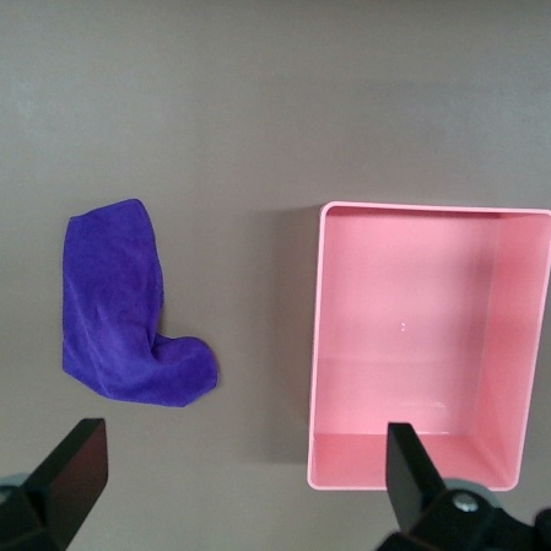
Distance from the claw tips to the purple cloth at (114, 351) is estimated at 44cm.
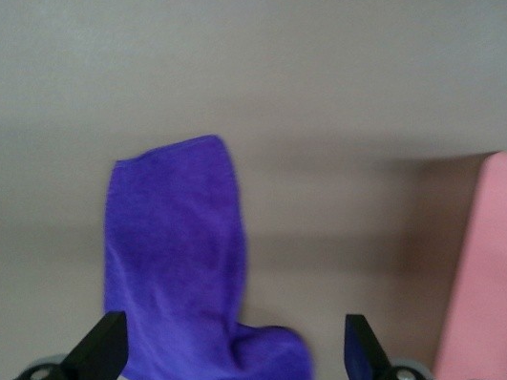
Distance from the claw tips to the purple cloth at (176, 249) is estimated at 15cm.
